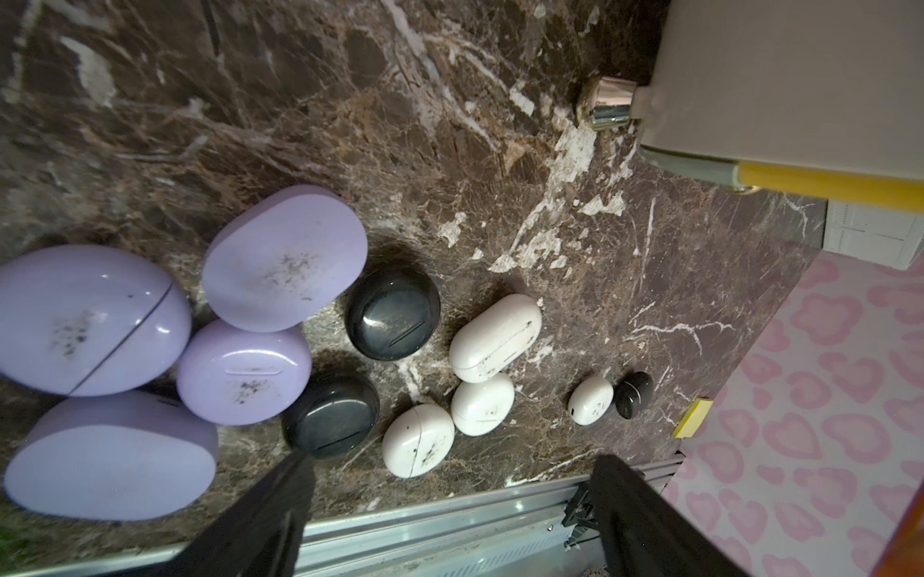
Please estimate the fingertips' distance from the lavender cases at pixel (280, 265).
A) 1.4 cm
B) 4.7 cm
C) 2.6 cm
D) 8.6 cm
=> D
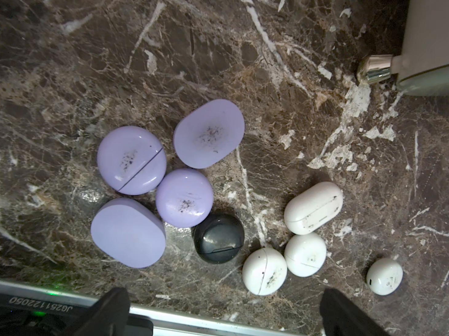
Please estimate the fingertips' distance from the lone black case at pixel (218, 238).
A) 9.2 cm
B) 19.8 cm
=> A
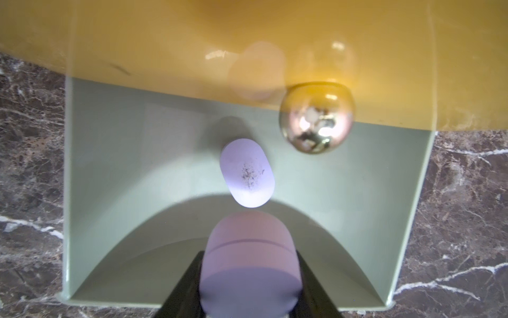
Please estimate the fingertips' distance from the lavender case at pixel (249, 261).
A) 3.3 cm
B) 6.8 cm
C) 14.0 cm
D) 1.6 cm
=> A
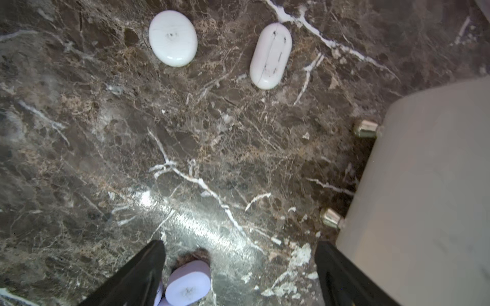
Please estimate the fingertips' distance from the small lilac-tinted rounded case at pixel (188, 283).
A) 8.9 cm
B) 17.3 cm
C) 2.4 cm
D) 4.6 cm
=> B
